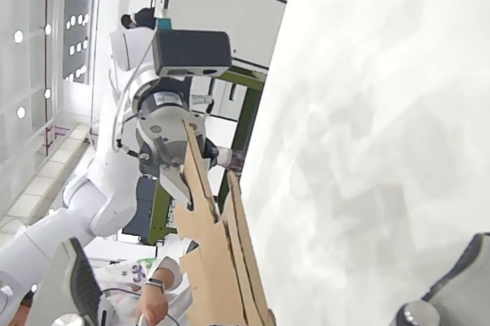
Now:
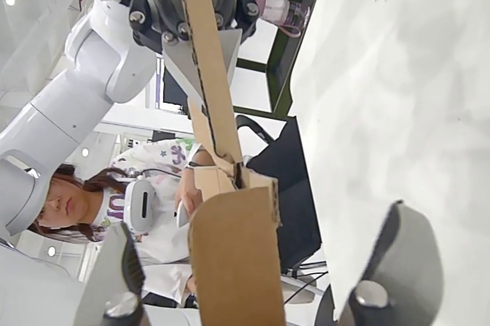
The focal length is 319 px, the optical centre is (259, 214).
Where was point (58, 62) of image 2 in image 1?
[18, 200]
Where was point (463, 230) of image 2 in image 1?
[349, 286]
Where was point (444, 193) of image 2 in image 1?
[336, 265]
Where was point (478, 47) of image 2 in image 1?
[337, 174]
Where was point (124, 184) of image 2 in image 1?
hidden
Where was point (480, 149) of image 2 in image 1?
[347, 232]
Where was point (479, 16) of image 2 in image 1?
[335, 157]
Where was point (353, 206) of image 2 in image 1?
[286, 292]
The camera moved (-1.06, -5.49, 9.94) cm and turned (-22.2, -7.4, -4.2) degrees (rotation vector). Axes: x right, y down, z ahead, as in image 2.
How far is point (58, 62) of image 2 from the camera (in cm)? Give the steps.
Match in image 1: (18, 200)
Lens distortion: too large to triangulate
Depth ≈ 519.0 cm
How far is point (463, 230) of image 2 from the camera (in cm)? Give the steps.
Match in image 1: (349, 286)
Lens distortion: too large to triangulate
Depth ≈ 22.1 cm
